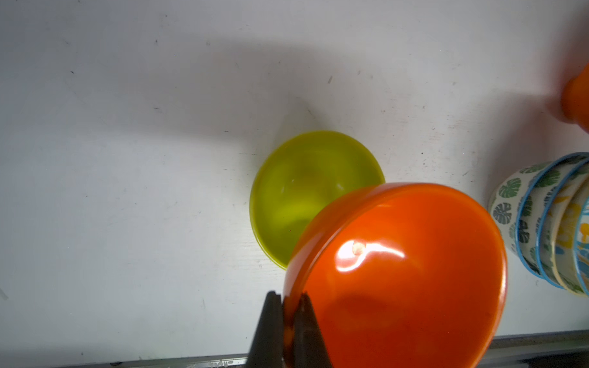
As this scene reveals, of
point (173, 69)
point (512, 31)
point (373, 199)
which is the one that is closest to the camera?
point (373, 199)

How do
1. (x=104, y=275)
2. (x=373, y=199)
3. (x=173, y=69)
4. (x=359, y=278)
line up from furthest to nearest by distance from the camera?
(x=104, y=275) > (x=173, y=69) > (x=359, y=278) > (x=373, y=199)

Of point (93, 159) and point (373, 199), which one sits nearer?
point (373, 199)

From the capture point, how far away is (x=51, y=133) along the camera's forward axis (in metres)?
0.184

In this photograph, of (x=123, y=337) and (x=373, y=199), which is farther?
(x=123, y=337)

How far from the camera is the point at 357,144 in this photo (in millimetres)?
169

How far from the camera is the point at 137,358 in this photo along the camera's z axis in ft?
0.757

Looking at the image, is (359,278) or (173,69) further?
(173,69)

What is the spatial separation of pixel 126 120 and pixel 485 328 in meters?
0.285

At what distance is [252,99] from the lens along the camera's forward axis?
20.4 cm

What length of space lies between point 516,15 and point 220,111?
32.1 cm

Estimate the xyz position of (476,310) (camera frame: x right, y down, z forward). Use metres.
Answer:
(0.094, 0.061, 0.115)

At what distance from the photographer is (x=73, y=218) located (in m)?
0.198

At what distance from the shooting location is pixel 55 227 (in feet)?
0.645

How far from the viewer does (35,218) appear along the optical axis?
0.633 feet

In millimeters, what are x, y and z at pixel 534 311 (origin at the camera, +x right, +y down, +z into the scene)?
(328, 163, 306)

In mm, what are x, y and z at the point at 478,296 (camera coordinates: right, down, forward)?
(95, 54, 114)

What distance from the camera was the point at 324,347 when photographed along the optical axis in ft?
0.221

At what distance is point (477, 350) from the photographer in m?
0.111

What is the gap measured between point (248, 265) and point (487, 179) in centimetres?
28.9

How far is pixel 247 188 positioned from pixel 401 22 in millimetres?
217

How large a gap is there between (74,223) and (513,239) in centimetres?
41.9

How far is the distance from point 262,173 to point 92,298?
0.215 m
